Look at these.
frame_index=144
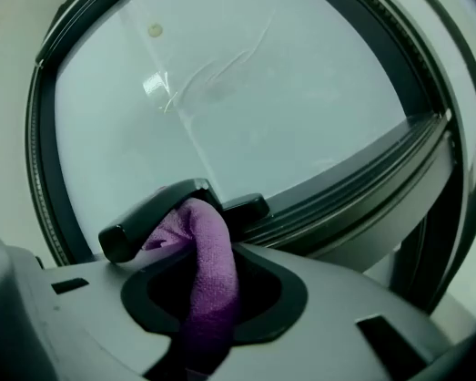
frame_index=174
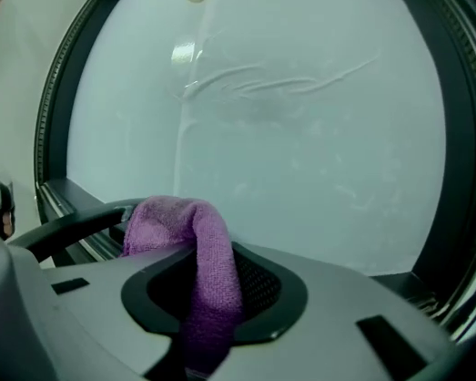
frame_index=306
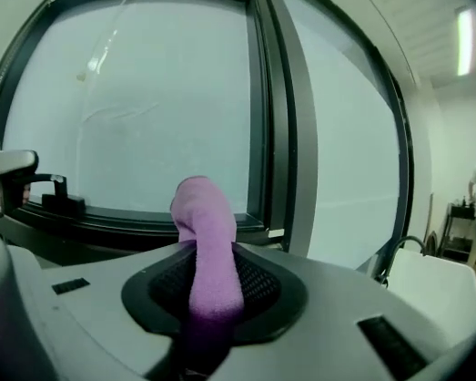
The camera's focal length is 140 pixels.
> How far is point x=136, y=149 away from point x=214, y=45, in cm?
33.3
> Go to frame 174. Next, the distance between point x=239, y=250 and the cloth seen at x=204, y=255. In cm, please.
2.5
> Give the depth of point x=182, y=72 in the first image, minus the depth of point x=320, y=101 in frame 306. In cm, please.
-18.0
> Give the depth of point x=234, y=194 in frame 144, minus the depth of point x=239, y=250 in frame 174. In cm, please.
9.1
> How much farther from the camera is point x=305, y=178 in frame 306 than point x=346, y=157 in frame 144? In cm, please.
9.3
